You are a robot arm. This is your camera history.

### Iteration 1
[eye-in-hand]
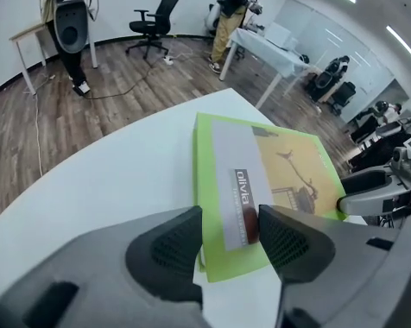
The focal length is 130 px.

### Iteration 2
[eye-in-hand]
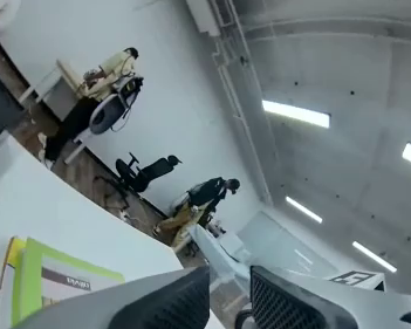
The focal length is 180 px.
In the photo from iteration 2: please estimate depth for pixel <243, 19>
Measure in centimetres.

250.9

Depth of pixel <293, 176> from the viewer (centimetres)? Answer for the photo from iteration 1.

11.9

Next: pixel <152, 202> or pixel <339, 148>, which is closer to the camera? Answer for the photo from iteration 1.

pixel <152, 202>

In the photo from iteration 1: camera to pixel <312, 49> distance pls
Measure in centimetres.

221.9

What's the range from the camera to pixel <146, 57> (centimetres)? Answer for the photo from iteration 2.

280.1

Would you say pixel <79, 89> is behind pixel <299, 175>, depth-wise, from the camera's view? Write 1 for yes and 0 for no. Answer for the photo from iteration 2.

0

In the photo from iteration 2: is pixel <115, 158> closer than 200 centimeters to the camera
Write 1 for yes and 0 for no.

0

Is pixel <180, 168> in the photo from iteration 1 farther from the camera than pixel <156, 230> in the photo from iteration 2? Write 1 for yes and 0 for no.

0

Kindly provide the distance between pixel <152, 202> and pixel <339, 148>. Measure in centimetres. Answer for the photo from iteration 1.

302.2

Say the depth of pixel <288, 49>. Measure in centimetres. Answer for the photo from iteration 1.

111.8

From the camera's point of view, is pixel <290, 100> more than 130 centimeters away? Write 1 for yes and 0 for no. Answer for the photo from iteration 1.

1

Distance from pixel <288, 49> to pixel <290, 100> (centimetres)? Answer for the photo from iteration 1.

106.7

